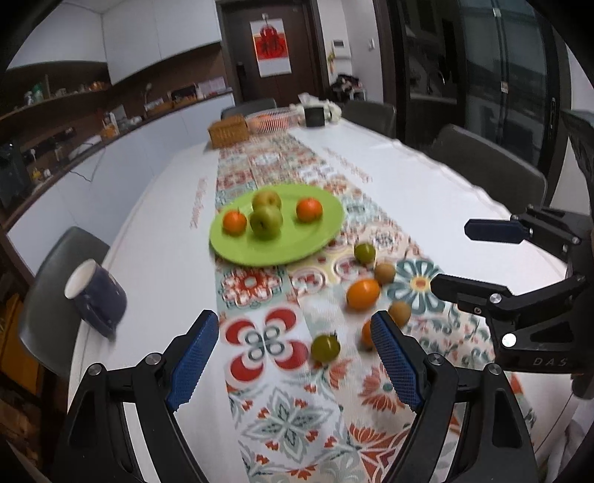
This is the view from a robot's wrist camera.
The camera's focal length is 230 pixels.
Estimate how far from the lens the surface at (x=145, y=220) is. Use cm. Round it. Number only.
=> 49
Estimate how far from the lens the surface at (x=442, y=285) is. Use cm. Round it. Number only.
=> 12
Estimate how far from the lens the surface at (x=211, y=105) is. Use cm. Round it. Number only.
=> 153
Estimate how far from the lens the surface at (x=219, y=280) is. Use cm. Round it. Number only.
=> 31
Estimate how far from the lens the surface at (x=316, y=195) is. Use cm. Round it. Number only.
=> 40
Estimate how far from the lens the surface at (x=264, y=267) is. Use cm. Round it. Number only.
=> 31
